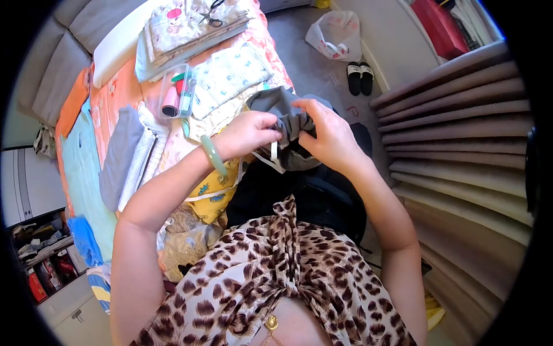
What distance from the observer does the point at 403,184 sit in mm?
972

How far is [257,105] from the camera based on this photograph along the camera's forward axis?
44.8cm

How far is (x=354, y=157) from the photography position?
0.248m

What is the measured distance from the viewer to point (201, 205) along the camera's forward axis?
0.489m

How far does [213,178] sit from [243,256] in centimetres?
30.5

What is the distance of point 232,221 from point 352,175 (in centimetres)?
29.9

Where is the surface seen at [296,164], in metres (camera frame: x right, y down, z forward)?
(0.058, -0.016, 0.377)

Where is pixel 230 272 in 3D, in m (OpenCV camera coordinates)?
(-0.051, 0.132, 0.202)

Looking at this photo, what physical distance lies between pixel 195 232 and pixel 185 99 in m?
0.389

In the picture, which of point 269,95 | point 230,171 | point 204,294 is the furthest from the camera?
point 230,171

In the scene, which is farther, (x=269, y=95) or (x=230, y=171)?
(x=230, y=171)

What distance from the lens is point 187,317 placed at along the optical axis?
128mm

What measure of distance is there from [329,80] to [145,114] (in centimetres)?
102.6

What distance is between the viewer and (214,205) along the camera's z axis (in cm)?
50.0

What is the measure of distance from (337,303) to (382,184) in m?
0.196

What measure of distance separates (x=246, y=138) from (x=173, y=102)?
1.030ft

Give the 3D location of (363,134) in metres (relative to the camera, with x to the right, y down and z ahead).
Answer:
(0.324, -0.127, 0.537)

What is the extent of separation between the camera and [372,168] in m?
0.251

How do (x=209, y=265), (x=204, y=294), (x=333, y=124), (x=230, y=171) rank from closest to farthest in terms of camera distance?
(x=204, y=294) < (x=209, y=265) < (x=333, y=124) < (x=230, y=171)

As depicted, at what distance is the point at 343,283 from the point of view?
0.191 meters

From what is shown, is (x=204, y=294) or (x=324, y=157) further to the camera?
(x=324, y=157)

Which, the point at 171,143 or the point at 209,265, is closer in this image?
the point at 209,265

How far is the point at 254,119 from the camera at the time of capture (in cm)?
27.0
